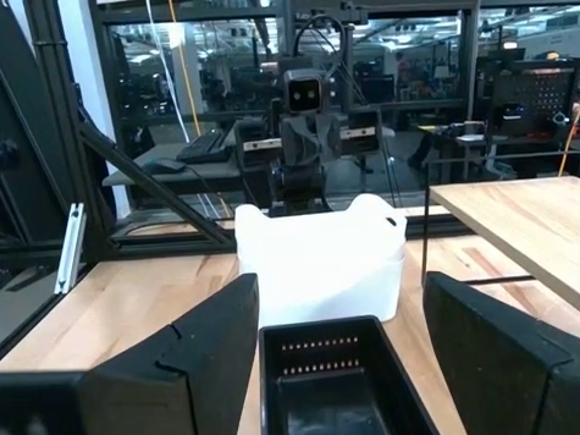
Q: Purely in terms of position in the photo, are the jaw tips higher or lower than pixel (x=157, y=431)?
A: Higher
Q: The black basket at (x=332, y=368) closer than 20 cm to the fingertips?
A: No
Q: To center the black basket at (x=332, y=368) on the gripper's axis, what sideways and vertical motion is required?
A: Right: 1.3 cm; down: 21.4 cm
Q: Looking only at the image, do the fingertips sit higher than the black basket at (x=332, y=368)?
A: Yes
